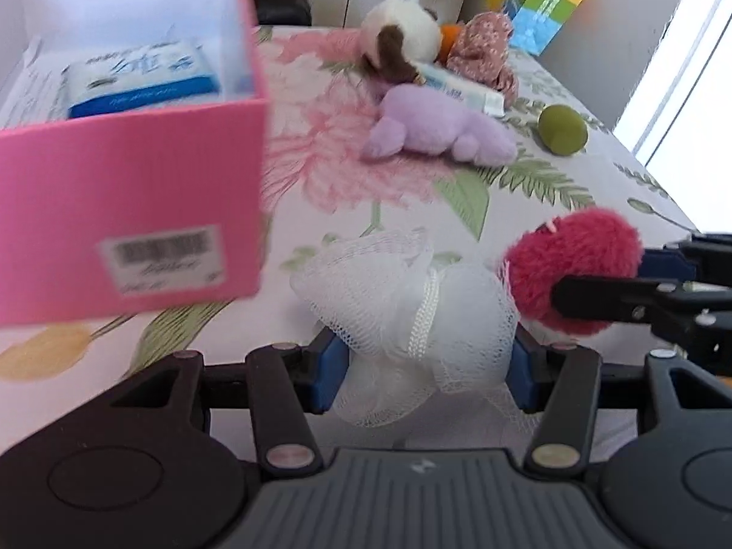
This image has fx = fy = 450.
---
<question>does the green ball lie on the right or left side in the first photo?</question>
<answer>Right.</answer>
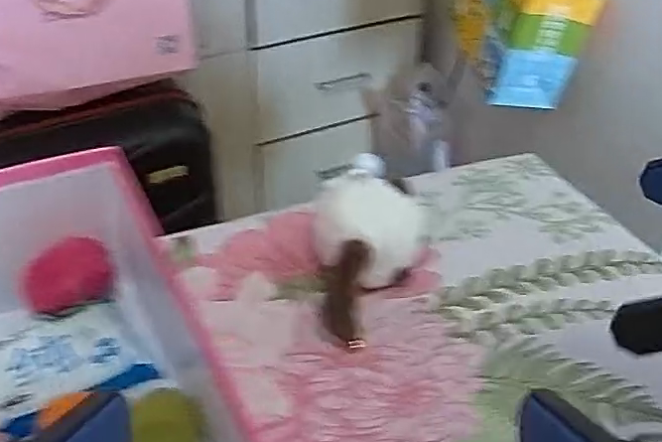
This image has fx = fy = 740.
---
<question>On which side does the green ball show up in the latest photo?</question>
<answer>Left.</answer>
